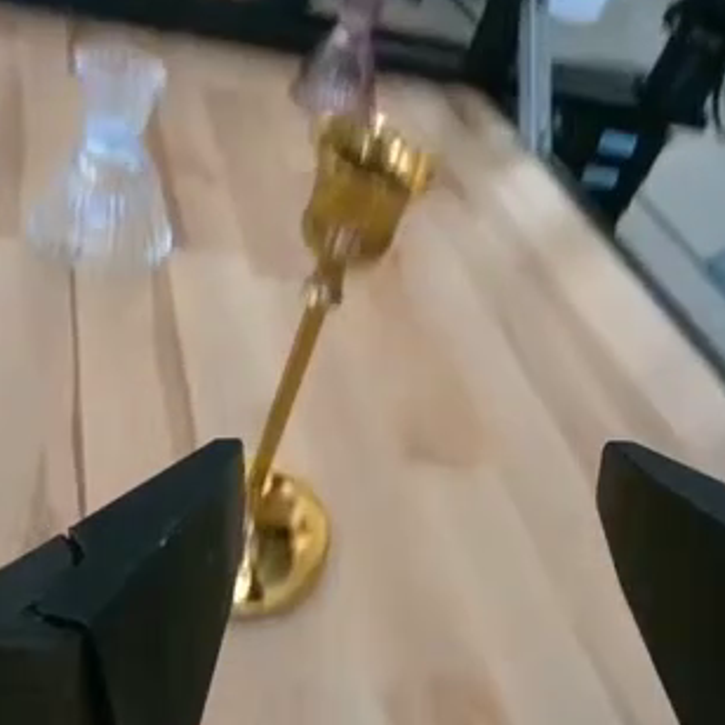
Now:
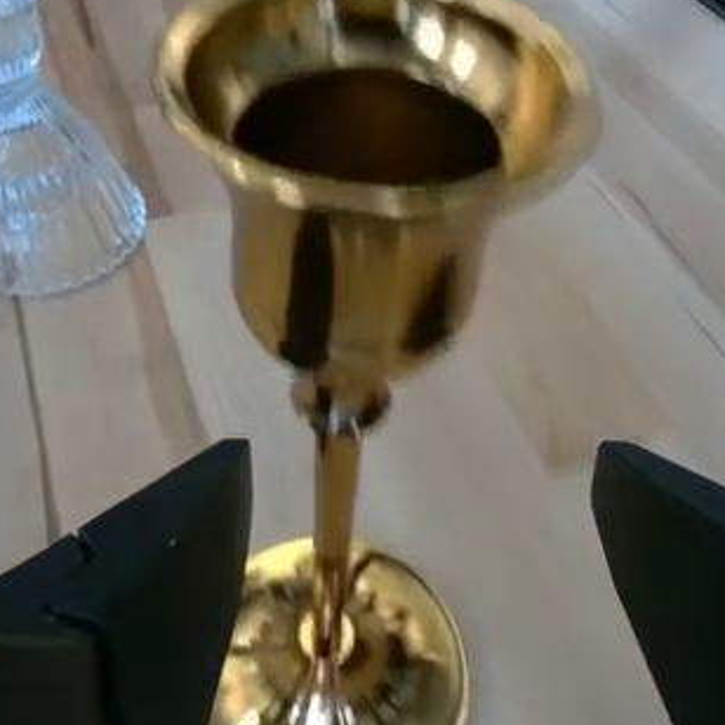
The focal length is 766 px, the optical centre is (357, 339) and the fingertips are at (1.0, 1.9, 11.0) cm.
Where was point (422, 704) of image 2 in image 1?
[295, 559]
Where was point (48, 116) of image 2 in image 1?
[135, 163]
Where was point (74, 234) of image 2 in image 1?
[122, 242]
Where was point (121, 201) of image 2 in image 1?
[159, 231]
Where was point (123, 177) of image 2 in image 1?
[163, 217]
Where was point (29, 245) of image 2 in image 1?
[89, 241]
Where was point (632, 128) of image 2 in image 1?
[521, 293]
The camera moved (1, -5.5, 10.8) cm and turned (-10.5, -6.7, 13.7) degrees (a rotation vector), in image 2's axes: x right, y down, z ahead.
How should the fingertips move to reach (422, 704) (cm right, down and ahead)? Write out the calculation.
Same point in image 1: (295, 559)
Lens distortion: small
Without the rotation = (295, 559) rotated by (10.5, 6.7, -13.7) degrees = (420, 412)
Shift in y = 412 - 704 = -292 px
Pixels from centre = 412 - 339 = 73 px
Depth = (focal length · move down - pixels from centre · move ahead) / shift = (766 · (-5.5) - 73 · 10.8) / (-292) = (-4213 - 788.4) / (-292) = -5001.4 / (-292) = 17.1 cm
Right of the camera = (x - centre x) · depth / focal length = (422 - 357) · 17.1 / 766 = 1.5 cm
Down from the camera = (y - centre y) · depth / focal length = (704 - 339) · 17.1 / 766 = 8.1 cm
From the fingertips = (right, down, depth) - fingertips = (1.5, 8.1, 17.1) - (1.0, 1.9, 11.0) = (0.5, 6.2, 6.1) cm
Between the fingers? no
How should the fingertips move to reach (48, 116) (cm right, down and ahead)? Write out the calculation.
Same point in image 1: (135, 163)
Lens distortion: small
Without the rotation = (135, 163) rotated by (10.5, 6.7, -13.7) degrees = (167, 66)
Shift in x = 167 - 48 = 119 px
Pixels from centre = 167 - 357 = -190 px
Depth = (focal length · move right - pixels from centre · move ahead) / shift = (766 · 1 - (-190) · 10.8) / 119 = (766 - (-2052)) / 119 = 2818 / 119 = 23.7 cm
Right of the camera ≈ -9.7 cm
Down from the camera ≈ -7.0 cm
From the fingertips = (right, down, depth) - fingertips = (-9.7, -7.0, 23.7) - (1.0, 1.9, 11.0) = (-10.7, -8.9, 12.7) cm
Between the fingers? no
